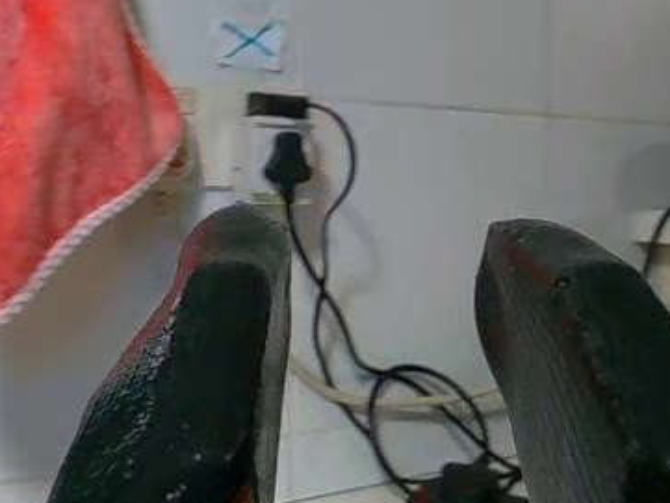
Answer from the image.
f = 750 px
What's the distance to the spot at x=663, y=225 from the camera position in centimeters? About 81.7 centimetres
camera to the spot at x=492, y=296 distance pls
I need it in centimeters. About 9.8 centimetres
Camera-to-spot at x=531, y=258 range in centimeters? About 8.3 centimetres
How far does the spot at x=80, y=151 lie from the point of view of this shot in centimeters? About 44.4 centimetres
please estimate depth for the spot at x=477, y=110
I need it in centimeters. About 71.0 centimetres
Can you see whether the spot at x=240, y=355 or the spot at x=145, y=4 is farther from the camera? The spot at x=145, y=4
